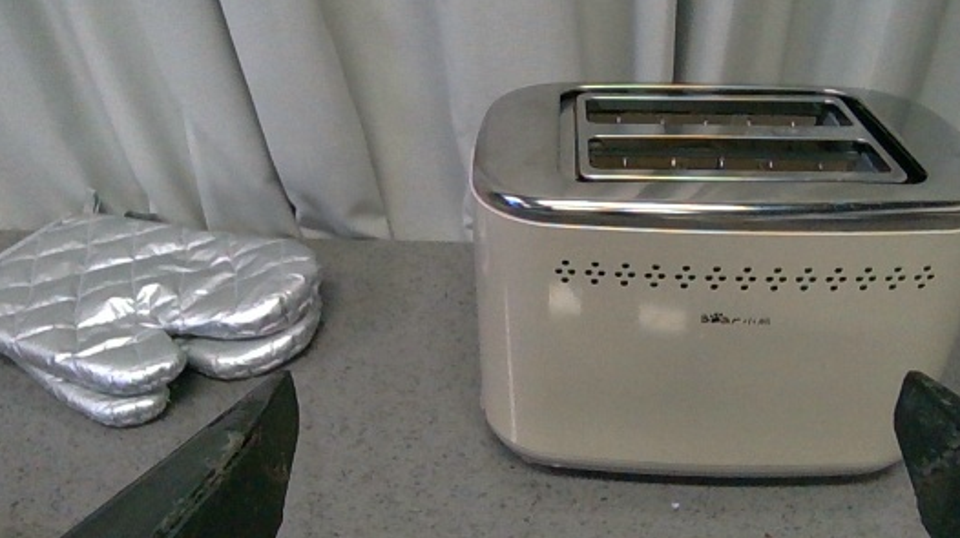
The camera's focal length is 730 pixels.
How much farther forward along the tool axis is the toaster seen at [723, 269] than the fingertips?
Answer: ~19.1cm
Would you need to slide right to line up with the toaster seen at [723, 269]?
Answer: Yes
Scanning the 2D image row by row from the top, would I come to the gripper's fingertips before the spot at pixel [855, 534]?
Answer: Yes
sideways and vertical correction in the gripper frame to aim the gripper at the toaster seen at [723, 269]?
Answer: 7.9cm to the right and 10.6cm down
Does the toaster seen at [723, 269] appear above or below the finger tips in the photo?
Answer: Above
